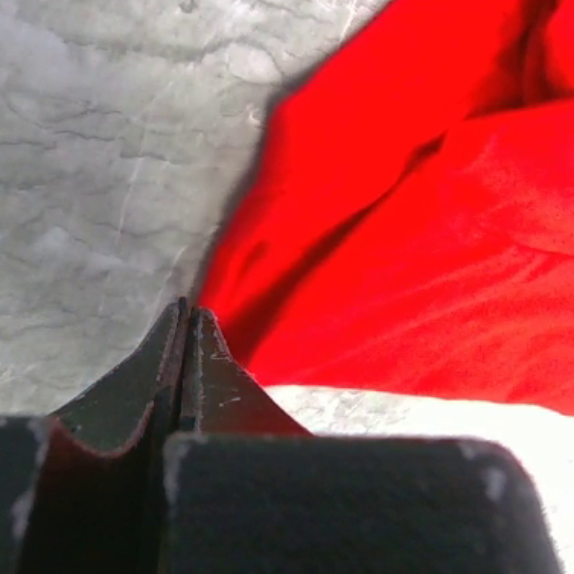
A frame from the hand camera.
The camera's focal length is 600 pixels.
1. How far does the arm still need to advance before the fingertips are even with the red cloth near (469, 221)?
4.1 cm
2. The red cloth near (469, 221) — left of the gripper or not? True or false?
false
